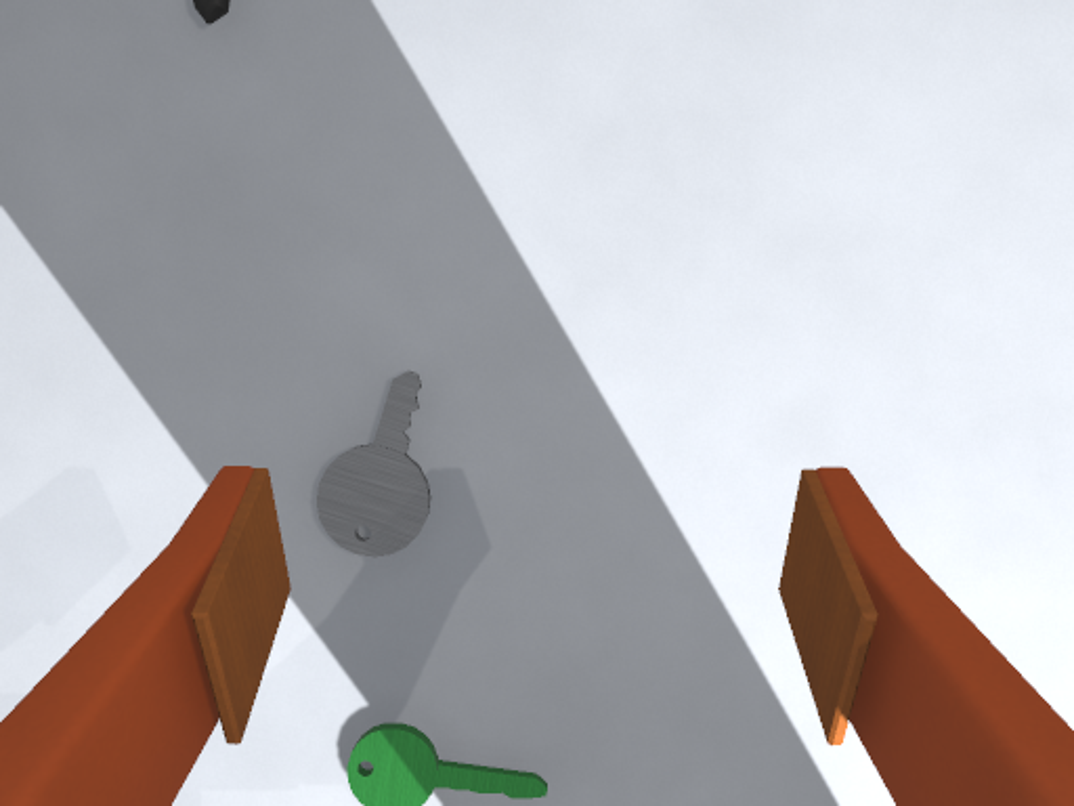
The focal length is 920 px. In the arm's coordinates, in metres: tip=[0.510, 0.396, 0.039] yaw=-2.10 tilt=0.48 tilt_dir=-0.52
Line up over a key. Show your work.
Key: at (378, 483)
Spot straight below the gripper: (536, 448)
Offset right in the image ≈ -0.039 m
Offset up in the image ≈ -0.009 m
Image right, in the arm's axes = (cos(yaw), sin(yaw)) = (cos(-2.10), sin(-2.10)) = (-0.505, -0.863)
Image up, in the arm's axes = (-sin(yaw), cos(yaw)) = (0.863, -0.505)
Move = offset right × image right + offset up × image up = -0.039 × (-0.505, -0.863) + (-0.009) × (0.863, -0.505) = (0.012, 0.038) m
Target = tip + move = (0.510, 0.396) + (0.012, 0.038) = (0.522, 0.434) m
Length of the move = √(0.012² + 0.038²) = 0.040 m
Lined up before the move (within 0.02 m)? 0.040 ≥ 0.02, so no
